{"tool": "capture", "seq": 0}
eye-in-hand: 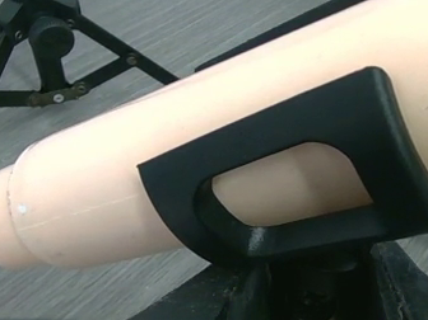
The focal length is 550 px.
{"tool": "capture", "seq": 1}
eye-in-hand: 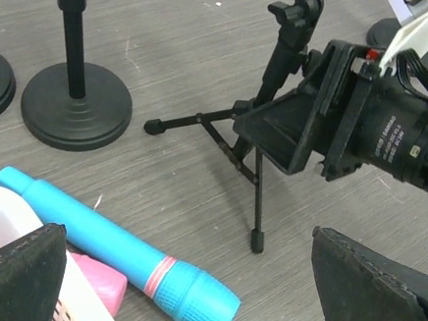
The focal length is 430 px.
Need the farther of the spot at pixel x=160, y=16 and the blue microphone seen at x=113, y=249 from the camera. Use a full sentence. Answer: Of the spot at pixel x=160, y=16 and the blue microphone seen at x=113, y=249, the more remote from the camera is the spot at pixel x=160, y=16.
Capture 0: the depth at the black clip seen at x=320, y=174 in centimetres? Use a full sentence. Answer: From the look of it, the black clip seen at x=320, y=174 is 8.1 cm from the camera.
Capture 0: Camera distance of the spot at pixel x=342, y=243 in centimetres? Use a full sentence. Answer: The distance between the lens and the spot at pixel x=342, y=243 is 8.4 cm.
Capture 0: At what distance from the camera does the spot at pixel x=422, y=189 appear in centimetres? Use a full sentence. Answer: From where the picture was taken, the spot at pixel x=422, y=189 is about 7.1 cm away.
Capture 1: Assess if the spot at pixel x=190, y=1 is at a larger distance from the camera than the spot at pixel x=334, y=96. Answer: Yes.
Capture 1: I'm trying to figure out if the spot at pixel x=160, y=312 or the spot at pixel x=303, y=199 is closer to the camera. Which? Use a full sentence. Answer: Of the spot at pixel x=303, y=199 and the spot at pixel x=160, y=312, the one nearer the lens is the spot at pixel x=160, y=312.
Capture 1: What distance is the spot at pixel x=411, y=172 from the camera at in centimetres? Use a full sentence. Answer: The camera is separated from the spot at pixel x=411, y=172 by 28.3 cm.
